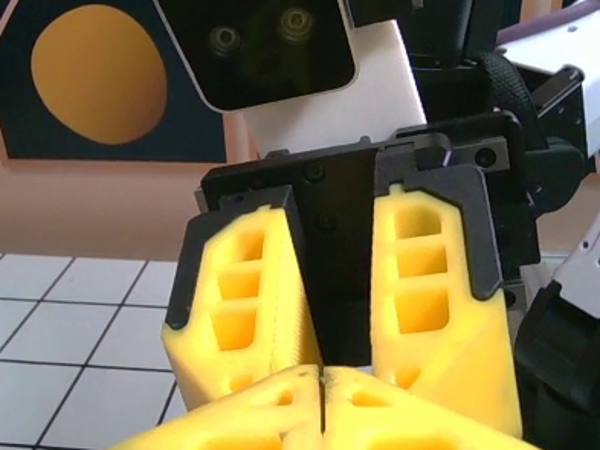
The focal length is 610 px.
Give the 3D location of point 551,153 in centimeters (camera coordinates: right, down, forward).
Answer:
(10.9, -3.1, 25.7)

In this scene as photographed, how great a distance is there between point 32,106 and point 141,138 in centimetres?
14.9

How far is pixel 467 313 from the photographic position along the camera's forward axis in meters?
0.109

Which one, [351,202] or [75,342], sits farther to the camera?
[75,342]

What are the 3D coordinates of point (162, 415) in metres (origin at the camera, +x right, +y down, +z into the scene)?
(-0.126, 0.174, 0.568)

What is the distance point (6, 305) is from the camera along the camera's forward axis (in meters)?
0.717

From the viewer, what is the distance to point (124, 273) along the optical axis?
0.770 m

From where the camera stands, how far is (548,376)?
1.483 ft

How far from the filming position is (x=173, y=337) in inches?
4.92

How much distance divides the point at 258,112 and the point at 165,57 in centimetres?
61.2

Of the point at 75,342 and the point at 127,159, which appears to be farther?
the point at 127,159

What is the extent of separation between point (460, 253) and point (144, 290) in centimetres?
65.8

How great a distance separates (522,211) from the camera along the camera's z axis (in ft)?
0.567

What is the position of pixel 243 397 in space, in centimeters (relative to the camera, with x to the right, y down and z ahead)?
(-0.7, 2.3, 8.2)

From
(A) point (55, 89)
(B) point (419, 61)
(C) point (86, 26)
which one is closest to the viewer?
(B) point (419, 61)

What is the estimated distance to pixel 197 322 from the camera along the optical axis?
0.126 metres

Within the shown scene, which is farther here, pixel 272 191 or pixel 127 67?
pixel 127 67

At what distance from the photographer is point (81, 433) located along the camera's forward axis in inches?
21.71

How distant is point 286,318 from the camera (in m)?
0.125

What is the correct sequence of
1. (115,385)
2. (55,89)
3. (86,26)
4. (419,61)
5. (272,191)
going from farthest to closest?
(55,89) > (86,26) > (115,385) > (419,61) > (272,191)

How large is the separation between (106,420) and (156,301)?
17.7cm

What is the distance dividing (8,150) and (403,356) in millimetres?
837

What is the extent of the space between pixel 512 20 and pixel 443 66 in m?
0.503
